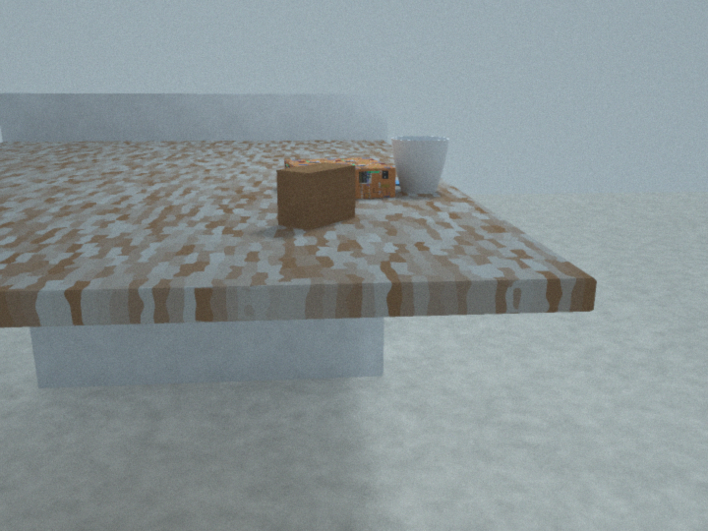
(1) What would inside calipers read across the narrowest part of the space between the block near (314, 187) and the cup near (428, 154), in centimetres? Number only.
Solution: 17.7
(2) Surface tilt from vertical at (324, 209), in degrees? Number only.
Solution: 0
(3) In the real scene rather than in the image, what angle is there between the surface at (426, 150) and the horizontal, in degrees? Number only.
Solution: 82
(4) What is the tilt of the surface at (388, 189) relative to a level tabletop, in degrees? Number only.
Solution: 90
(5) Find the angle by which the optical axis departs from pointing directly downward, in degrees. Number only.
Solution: 74
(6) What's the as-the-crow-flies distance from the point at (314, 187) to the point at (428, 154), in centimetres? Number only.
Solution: 27.0
